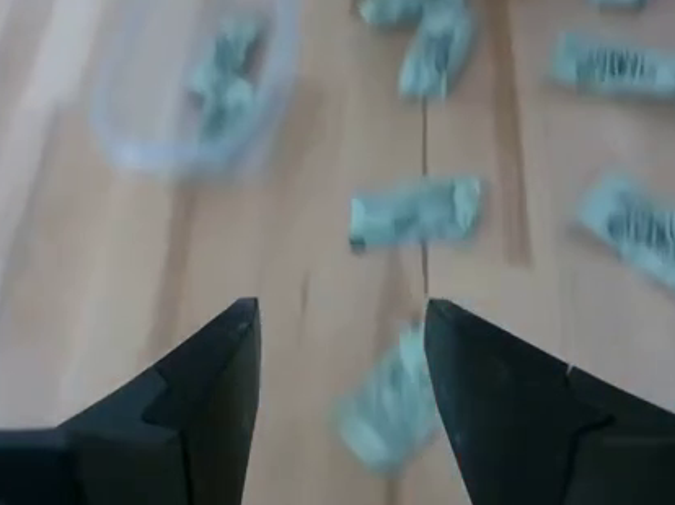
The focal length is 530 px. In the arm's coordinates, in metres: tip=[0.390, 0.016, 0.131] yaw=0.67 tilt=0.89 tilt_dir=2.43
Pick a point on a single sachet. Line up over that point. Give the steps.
Single sachet: pixel (387, 401)
Going straight down, the gripper lands at: (391, 421)
Offset right in the image ≈ -0.002 m
Offset up in the image ≈ 0.008 m
Image right, in the arm's axes = (cos(yaw), sin(yaw)) = (cos(0.67), sin(0.67)) = (0.784, 0.621)
Image up, in the arm's axes = (-sin(yaw), cos(yaw)) = (-0.621, 0.784)
Move = offset right × image right + offset up × image up = -0.002 × (0.784, 0.621) + 0.008 × (-0.621, 0.784) = (-0.007, 0.005) m
New position = tip + move = (0.390, 0.016) + (-0.007, 0.005) = (0.383, 0.021) m
Distance to move = √((-0.007)² + 0.005²) = 0.009 m
Lined up before moving (within 0.02 m)? 0.009 < 0.02, so yes
